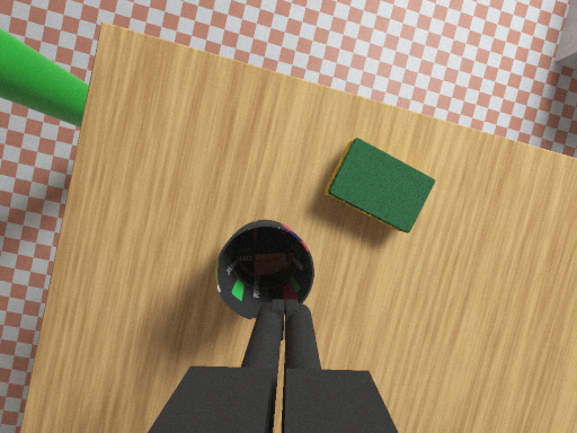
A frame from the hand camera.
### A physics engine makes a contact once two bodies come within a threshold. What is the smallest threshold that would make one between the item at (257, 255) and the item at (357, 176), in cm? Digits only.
5.1

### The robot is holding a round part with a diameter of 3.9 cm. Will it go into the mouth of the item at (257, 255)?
Yes

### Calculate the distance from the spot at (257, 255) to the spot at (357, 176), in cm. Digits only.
12.5

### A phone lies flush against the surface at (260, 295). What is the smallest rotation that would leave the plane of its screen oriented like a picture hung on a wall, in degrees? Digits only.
3

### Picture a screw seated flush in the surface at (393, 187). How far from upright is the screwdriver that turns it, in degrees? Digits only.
0

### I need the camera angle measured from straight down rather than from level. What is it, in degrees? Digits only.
7

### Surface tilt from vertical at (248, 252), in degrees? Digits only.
90

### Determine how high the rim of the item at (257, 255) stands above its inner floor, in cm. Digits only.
9.1

